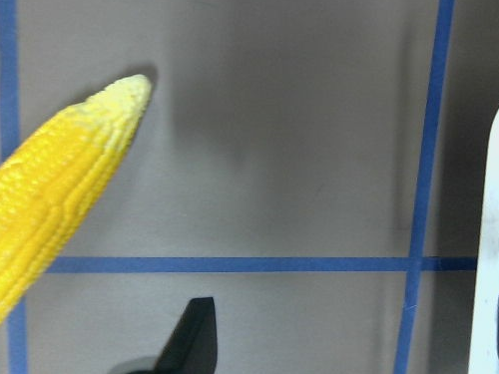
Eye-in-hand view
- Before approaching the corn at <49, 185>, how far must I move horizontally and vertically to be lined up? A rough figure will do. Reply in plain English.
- Aiming the tool tip at the corn at <49, 185> without moving forward requires 0.14 meters left and 0.03 meters up.
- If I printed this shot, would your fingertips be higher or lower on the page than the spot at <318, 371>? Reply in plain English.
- The fingertips are higher in the shot.
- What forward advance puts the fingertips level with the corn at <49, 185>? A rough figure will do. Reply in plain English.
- In the pointing direction, the distance still to close between the jaws and the corn at <49, 185> is 0.06 meters.
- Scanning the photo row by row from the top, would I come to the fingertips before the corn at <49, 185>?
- No.
